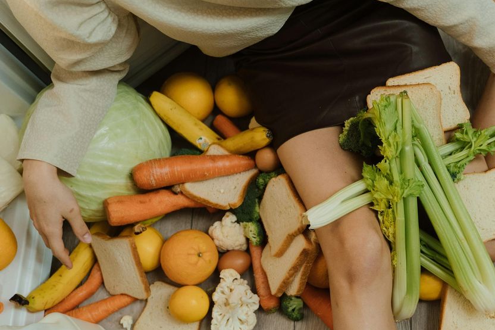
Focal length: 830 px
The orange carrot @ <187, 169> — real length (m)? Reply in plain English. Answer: Roughly 0.176 m at its longest.
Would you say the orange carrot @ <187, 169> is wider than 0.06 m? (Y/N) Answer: N.
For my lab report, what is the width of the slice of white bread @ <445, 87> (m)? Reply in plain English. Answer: I'd say 0.096 m.
